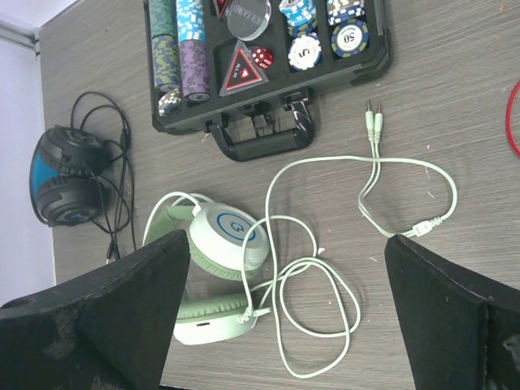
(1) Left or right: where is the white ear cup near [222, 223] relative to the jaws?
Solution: Left, judging by the image.
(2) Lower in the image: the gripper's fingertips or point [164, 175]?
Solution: In the image, the gripper's fingertips appear lower than point [164, 175].
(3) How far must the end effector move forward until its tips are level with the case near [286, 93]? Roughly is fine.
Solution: Around 0.27 m to go.
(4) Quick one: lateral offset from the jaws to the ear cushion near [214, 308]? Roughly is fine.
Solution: About 0.09 m to the left, I think.
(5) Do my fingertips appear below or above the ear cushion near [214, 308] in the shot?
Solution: In the shot, the fingertips are above the ear cushion near [214, 308].
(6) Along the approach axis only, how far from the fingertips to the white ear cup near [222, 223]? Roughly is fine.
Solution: Approximately 0.16 m.
